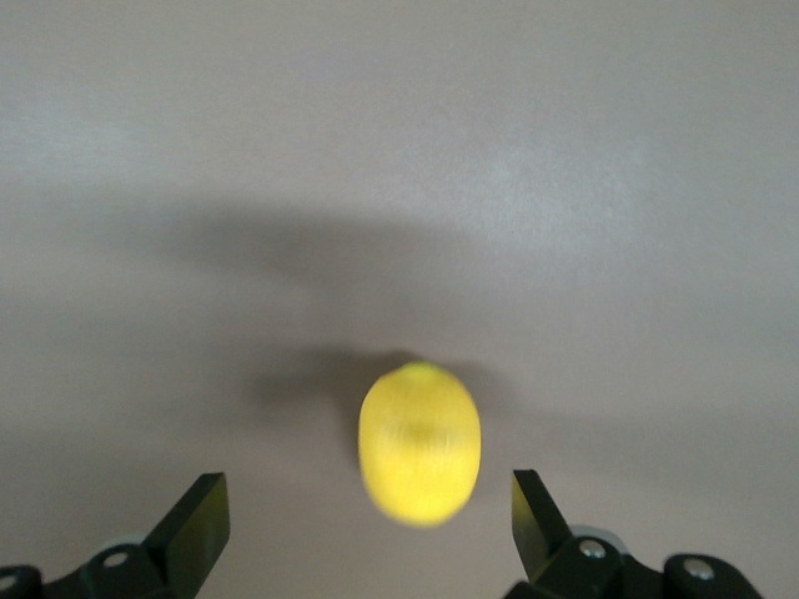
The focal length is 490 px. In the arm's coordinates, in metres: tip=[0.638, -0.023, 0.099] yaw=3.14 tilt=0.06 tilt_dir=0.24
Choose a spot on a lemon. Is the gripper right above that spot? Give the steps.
Lemon: at (421, 443)
Going straight down, the gripper lands at: (380, 433)
Offset right in the picture ~ 0.017 m
Offset up in the picture ~ -0.002 m
Picture right, in the arm's axes = (cos(yaw), sin(yaw)) = (cos(3.14), sin(3.14)) = (-1.000, 0.002)
Picture up, in the arm's axes = (-sin(yaw), cos(yaw)) = (-0.002, -1.000)
Move = offset right * picture right + offset up * picture up = 0.017 * (-1.000, 0.002) + (-0.002) * (-0.002, -1.000) = (-0.017, 0.002) m
Target = tip + move = (0.638, -0.023) + (-0.017, 0.002) = (0.621, -0.021) m
Length of the move = sqrt((-0.017)**2 + 0.002**2) = 0.017 m
Lined up (within 0.02 m)? 0.017 < 0.02, so yes
